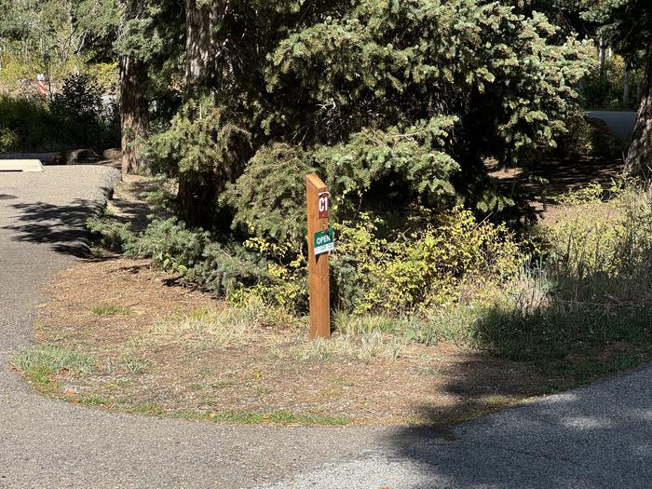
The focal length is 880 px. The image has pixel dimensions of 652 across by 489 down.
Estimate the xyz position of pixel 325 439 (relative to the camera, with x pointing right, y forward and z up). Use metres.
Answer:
(0.00, 5.15, -1.14)

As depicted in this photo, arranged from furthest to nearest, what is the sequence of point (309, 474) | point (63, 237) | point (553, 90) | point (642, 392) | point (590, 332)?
1. point (63, 237)
2. point (553, 90)
3. point (590, 332)
4. point (642, 392)
5. point (309, 474)

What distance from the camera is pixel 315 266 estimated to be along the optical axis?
301 inches

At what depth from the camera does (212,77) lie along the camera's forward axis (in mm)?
9789

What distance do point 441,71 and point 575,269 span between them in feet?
8.34

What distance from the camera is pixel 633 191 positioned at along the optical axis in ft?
38.1

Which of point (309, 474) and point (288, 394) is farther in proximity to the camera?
point (288, 394)

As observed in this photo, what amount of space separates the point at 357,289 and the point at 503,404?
3.02 m

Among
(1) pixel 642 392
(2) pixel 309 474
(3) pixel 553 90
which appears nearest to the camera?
(2) pixel 309 474

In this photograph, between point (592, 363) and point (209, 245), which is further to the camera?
point (209, 245)

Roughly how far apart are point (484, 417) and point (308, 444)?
117cm

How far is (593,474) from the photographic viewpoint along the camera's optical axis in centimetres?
455

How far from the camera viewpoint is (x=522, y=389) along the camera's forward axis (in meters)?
6.14

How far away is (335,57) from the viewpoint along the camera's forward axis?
342 inches

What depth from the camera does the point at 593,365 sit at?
6559 mm

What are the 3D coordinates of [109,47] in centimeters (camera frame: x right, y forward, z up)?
(-483, 1970, 441)

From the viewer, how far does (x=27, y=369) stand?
264 inches

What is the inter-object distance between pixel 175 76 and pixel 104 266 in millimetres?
2594

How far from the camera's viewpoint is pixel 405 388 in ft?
20.3

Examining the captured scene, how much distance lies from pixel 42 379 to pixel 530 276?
496 cm

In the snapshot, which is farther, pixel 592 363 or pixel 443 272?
pixel 443 272

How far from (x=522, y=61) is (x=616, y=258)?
2244 mm

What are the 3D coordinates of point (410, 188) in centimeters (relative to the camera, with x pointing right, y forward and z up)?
(88, 923, 58)
